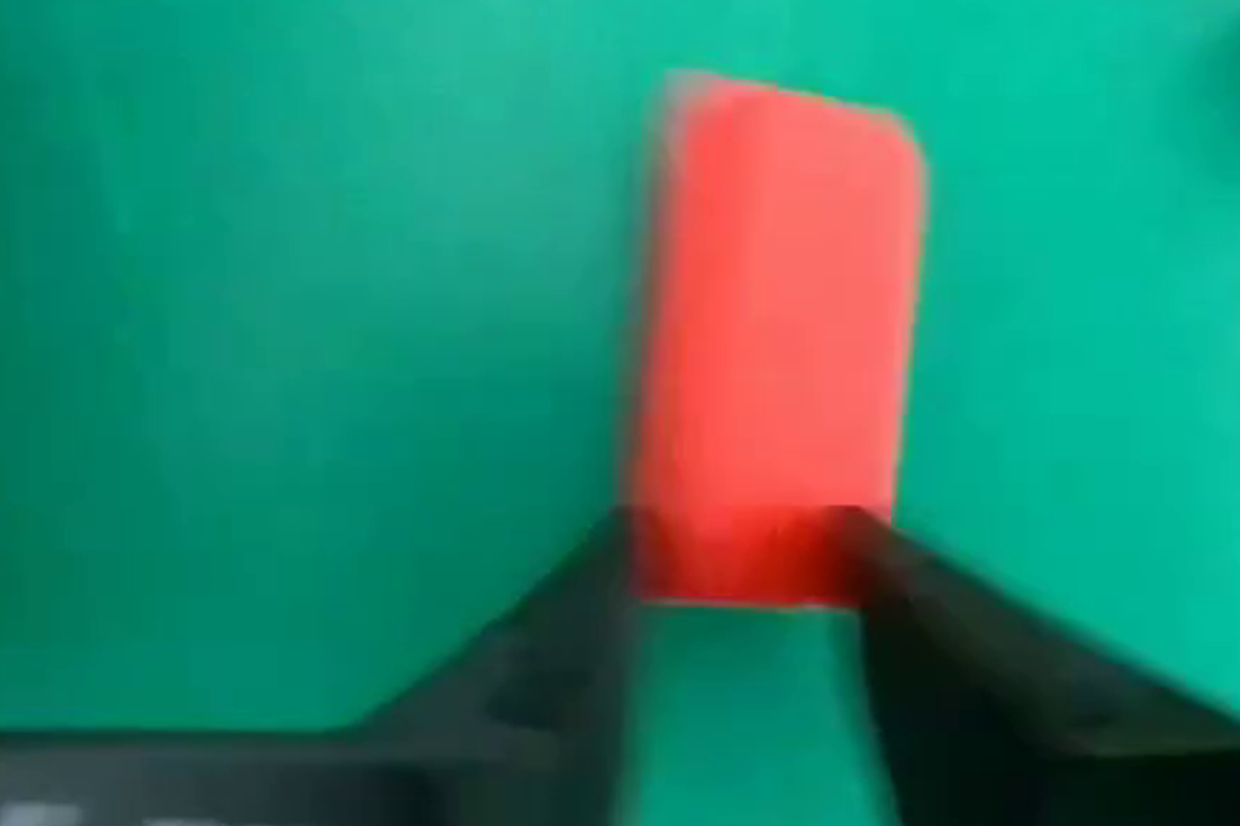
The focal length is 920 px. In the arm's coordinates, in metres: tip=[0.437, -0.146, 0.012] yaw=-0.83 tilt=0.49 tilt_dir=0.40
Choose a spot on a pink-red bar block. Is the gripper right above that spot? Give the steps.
Pink-red bar block: pixel (773, 339)
Where the gripper would land: (730, 539)
Gap right in the image ≈ 0.003 m
Gap up in the image ≈ 0.023 m
Image right, in the arm's axes = (cos(yaw), sin(yaw)) = (cos(-0.83), sin(-0.83)) = (0.675, -0.738)
Image up, in the arm's axes = (-sin(yaw), cos(yaw)) = (0.738, 0.675)
Move = gap right × image right + gap up × image up = 0.003 × (0.675, -0.738) + 0.023 × (0.738, 0.675) = (0.019, 0.013) m
Goal = tip + move = (0.437, -0.146) + (0.019, 0.013) = (0.456, -0.133) m
Distance to move = √(0.019² + 0.013²) = 0.023 m
Lined up (within 0.02 m)? 0.023 ≥ 0.02, so no
